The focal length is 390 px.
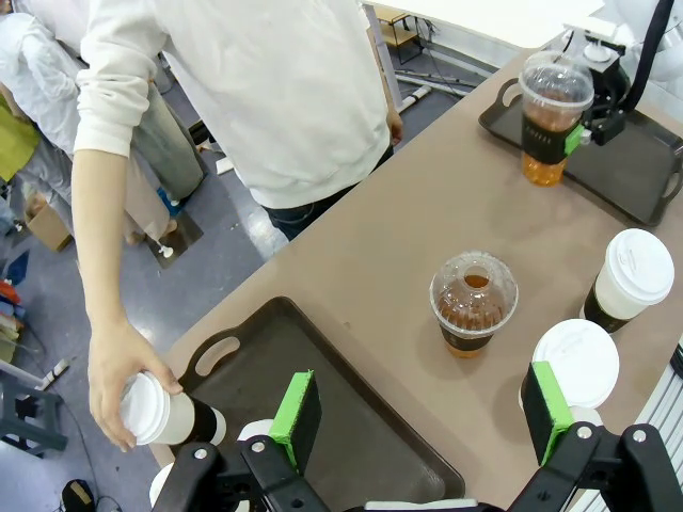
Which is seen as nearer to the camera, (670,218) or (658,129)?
(670,218)

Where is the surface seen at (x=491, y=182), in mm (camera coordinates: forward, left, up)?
(619, -257, 135)

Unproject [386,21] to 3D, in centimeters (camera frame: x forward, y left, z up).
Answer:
(223.3, -30.5, 160.3)

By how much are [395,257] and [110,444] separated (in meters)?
1.70

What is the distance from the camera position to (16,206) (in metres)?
2.17

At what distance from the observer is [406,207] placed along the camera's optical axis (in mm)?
635

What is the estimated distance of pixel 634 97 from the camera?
15.13 inches

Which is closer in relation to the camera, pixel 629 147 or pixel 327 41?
pixel 327 41

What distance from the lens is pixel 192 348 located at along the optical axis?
1.953ft

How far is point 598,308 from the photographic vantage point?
0.39m

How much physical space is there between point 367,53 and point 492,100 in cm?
29.4

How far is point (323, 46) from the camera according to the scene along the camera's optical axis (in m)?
0.54

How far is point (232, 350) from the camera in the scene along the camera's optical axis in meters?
0.57

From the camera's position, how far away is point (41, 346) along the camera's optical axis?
190.7 centimetres

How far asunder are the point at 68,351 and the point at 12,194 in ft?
5.05

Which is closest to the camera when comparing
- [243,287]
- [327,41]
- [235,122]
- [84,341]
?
[327,41]

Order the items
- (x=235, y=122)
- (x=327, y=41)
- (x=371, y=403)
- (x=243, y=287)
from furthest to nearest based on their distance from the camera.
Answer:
(x=243, y=287) → (x=235, y=122) → (x=327, y=41) → (x=371, y=403)

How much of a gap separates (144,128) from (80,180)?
146.3cm

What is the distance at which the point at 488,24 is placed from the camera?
3.019ft

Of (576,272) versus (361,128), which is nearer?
(576,272)

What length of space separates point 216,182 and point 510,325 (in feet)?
6.57

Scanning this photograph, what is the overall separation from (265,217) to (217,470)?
1888 mm

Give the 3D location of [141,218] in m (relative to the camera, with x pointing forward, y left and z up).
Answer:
(1.811, 1.032, 0.225)
